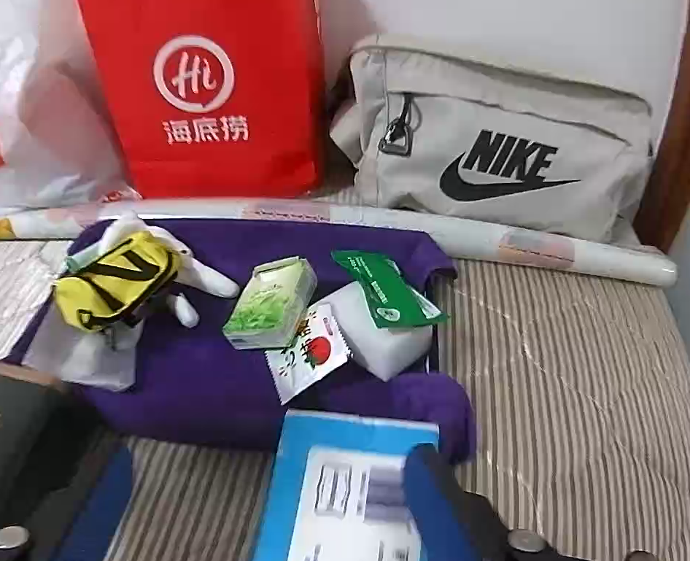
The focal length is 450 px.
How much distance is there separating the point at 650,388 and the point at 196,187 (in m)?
0.520

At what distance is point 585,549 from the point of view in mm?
234

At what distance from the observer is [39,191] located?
0.434m

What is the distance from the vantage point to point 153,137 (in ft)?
1.497

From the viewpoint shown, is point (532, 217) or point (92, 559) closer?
point (92, 559)

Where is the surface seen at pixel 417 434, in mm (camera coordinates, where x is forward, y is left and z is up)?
(236, -42, -83)

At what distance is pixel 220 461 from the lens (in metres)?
0.278

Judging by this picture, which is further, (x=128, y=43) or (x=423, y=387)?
(x=128, y=43)

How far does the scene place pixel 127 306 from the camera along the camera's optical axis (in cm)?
31.4

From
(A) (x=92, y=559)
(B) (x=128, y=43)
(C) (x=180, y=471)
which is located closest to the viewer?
(A) (x=92, y=559)

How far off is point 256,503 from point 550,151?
1.301 ft

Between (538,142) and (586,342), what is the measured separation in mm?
190

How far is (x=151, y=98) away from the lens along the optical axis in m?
0.421

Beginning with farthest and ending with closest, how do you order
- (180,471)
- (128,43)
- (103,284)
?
(128,43) > (103,284) > (180,471)

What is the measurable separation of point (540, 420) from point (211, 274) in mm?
296

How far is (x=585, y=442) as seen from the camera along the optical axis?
29.6cm

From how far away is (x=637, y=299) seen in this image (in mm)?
412

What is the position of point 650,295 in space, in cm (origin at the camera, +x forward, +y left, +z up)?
(41.9, -34.5, -0.5)

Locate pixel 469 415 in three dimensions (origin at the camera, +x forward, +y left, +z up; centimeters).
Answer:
(28.4, -8.6, -8.7)

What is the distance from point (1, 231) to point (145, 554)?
44.9cm

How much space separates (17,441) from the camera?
210 mm

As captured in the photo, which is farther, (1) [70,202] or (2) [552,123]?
(1) [70,202]

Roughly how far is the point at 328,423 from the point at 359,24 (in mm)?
447
